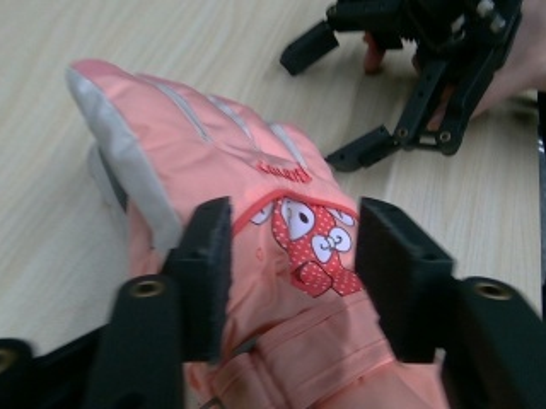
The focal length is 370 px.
Query: Quick one: depth of pixel (408, 161)?
Result: Roughly 260 millimeters
Query: distance pixel (487, 96) and pixel (28, 46)
Result: Roughly 299 millimeters
Query: Verify: pixel (325, 118) has smaller depth from the camera than pixel (487, 96). Answer yes or no.
Result: No
